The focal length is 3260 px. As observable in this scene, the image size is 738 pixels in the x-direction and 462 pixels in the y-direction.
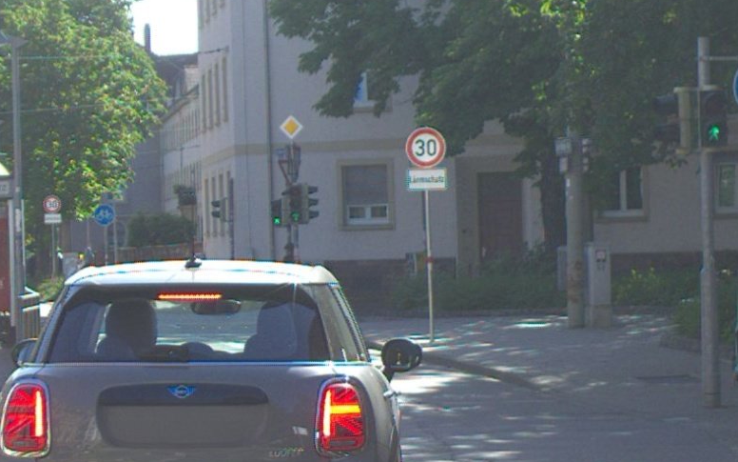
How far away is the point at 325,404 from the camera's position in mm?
12702

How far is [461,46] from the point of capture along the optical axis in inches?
2967

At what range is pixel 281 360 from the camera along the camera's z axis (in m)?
12.8

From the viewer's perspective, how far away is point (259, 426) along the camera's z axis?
12.7 m

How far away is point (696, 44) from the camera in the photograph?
37.2 m

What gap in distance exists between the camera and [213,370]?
12708 millimetres
